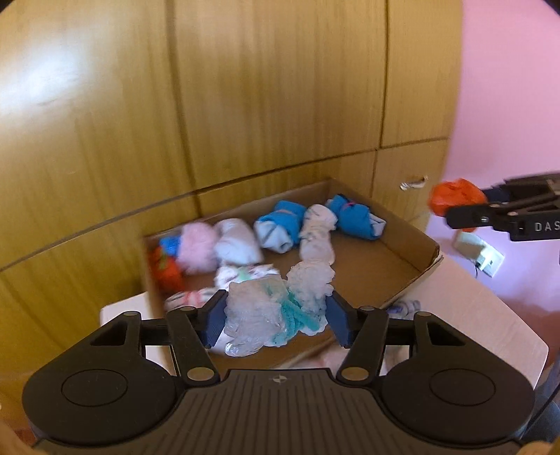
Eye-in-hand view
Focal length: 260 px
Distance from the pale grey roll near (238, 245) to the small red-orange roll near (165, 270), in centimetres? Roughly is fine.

9 cm

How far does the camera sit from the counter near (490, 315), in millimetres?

246 mm

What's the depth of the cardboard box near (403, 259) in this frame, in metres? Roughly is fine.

0.33 m

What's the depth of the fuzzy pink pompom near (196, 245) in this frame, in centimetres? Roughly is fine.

30 cm

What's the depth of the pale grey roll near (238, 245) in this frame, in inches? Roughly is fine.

12 in

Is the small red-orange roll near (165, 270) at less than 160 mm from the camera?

no

